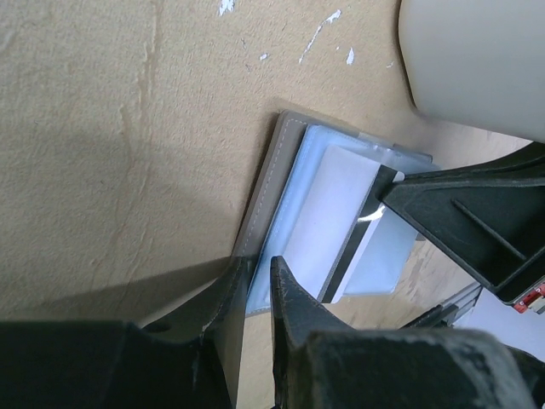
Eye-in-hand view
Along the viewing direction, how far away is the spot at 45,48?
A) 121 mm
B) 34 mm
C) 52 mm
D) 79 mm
D
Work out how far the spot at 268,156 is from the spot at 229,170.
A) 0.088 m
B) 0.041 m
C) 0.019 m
C
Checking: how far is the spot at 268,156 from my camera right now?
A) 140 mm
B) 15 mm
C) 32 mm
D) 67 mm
A
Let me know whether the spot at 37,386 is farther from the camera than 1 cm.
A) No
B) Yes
B
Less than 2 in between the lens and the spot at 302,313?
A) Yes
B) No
B
